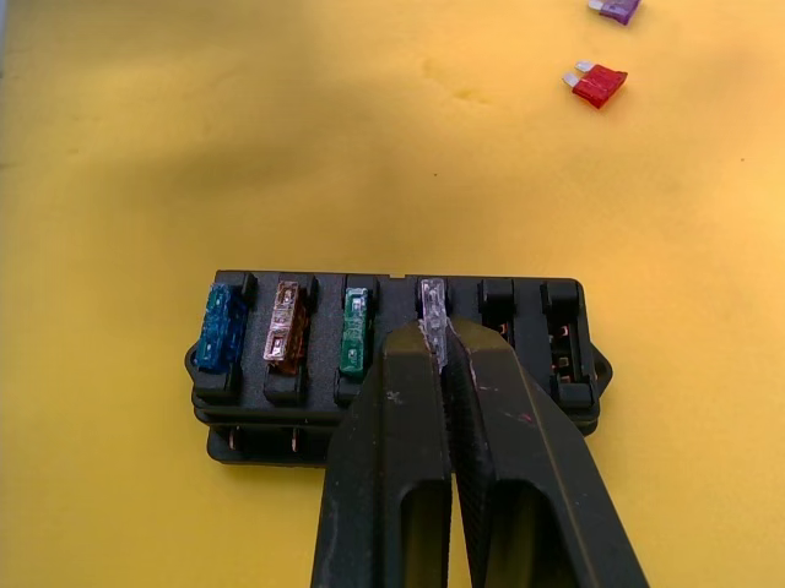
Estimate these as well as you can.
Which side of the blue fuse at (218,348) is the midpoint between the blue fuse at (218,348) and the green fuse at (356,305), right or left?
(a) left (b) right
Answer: b
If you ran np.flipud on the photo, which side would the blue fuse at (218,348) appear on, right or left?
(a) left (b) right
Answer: a
